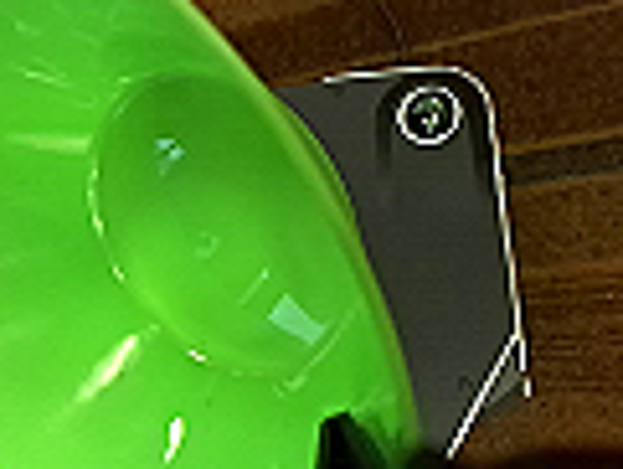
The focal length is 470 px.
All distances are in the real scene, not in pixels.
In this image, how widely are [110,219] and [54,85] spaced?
0.170ft

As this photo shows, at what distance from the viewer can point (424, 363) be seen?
400mm

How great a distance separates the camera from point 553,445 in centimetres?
66.6

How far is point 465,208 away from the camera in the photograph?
41.3 centimetres

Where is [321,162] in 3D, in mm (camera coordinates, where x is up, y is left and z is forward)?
(18, -2, 117)

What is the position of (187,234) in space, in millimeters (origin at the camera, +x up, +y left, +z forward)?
(0, 46, 172)

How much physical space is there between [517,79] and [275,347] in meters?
0.656

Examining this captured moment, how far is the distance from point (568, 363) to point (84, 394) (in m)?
0.671

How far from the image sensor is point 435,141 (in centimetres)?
42.4

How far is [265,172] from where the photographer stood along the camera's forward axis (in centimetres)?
15.6

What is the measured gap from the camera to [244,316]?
17.4 cm

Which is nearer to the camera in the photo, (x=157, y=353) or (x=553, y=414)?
(x=157, y=353)

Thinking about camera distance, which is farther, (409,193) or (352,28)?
(352,28)

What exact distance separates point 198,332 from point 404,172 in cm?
29.4

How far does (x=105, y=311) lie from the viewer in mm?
180

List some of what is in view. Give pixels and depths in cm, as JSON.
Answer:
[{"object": "wide green bowl", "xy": [120, 249], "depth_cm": 18.2}]

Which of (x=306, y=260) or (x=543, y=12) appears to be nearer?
(x=306, y=260)

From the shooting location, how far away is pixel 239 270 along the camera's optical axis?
17.0 cm
